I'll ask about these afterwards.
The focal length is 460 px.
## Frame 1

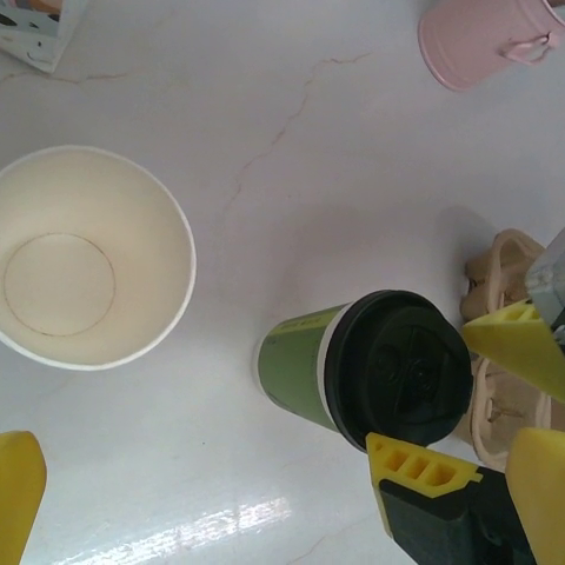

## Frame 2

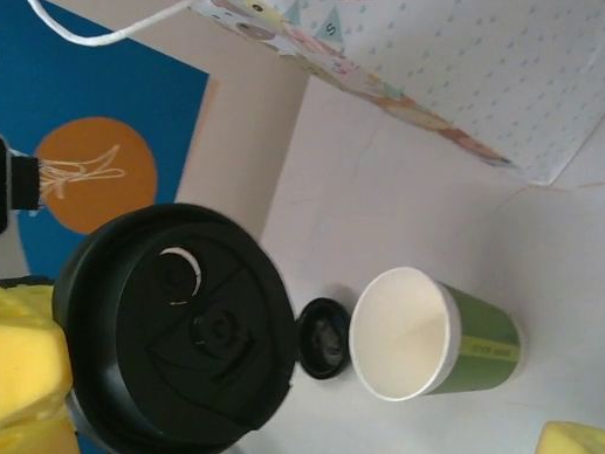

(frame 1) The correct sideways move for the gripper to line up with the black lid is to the right.
